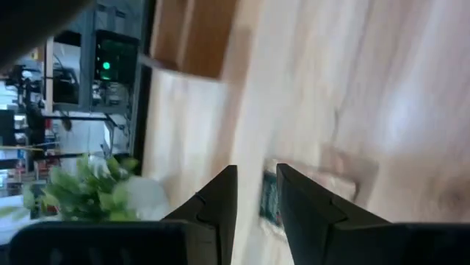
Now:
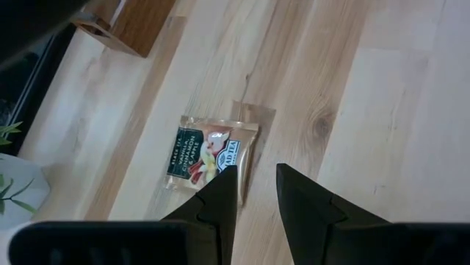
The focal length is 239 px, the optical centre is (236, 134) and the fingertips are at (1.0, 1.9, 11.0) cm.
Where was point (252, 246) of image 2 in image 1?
out of view
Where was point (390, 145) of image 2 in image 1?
out of view
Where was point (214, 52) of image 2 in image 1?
[290, 76]
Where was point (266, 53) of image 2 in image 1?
[359, 82]
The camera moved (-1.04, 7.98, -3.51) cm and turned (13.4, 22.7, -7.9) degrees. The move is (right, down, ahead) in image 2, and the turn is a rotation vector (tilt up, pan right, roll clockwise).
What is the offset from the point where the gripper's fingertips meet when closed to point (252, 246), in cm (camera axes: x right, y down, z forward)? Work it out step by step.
In image 1: out of view, so can't triangulate
Depth by eye ≈ 16.5 cm
Right of the camera = (x - centre x) × depth / focal length = (252 - 236) × 16.5 / 239 = 1.1 cm
Down from the camera = (y - centre y) × depth / focal length = (246 - 134) × 16.5 / 239 = 7.7 cm
From the fingertips = (right, down, depth) - fingertips = (1.1, 7.7, 16.5) - (1.0, 1.9, 11.0) = (0.1, 5.8, 5.5) cm
Between the fingers? no
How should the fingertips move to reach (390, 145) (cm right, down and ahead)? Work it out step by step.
In image 1: out of view, so can't triangulate
Depth by eye ≈ 14.6 cm
Right of the camera = (x - centre x) × depth / focal length = (390 - 236) × 14.6 / 239 = 9.4 cm
Down from the camera = (y - centre y) × depth / focal length = (145 - 134) × 14.6 / 239 = 0.7 cm
From the fingertips = (right, down, depth) - fingertips = (9.4, 0.7, 14.6) - (1.0, 1.9, 11.0) = (8.4, -1.2, 3.6) cm
Between the fingers? no
